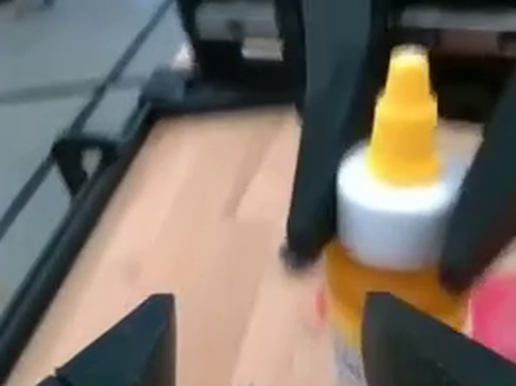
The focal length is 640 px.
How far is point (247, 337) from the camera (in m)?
0.399
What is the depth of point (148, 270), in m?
0.474
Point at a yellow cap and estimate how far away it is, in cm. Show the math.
Pixel: (404, 164)
Endpoints: (404, 48), (404, 184)
Size in the image = 184 - 48 = 136 px
Real size ≈ 2.5 cm
Distance from the camera = focal length · real size / size in the image = 640 · 2.5 / 136 = 11.8 cm
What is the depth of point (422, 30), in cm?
17.0
